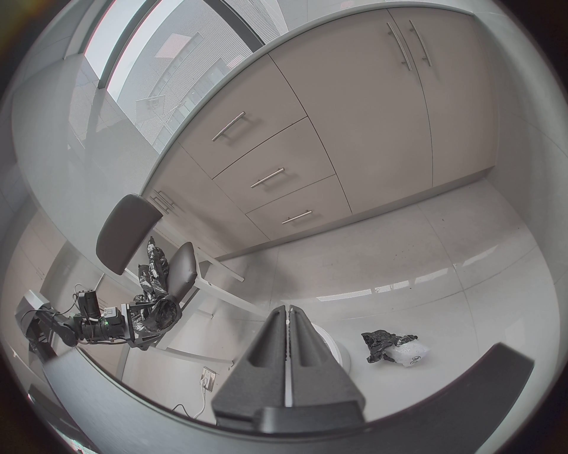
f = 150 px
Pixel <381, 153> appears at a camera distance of 16.9 inches.
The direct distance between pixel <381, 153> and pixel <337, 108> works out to 8.1 inches.
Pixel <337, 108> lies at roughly 14.2 inches from the camera.
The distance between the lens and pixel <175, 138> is 18.0 inches.
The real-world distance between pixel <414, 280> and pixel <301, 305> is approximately 18.3 inches.
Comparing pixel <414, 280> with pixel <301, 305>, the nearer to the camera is pixel <414, 280>.
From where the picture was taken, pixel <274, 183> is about 23.0 inches away.
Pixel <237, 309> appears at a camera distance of 31.3 inches.
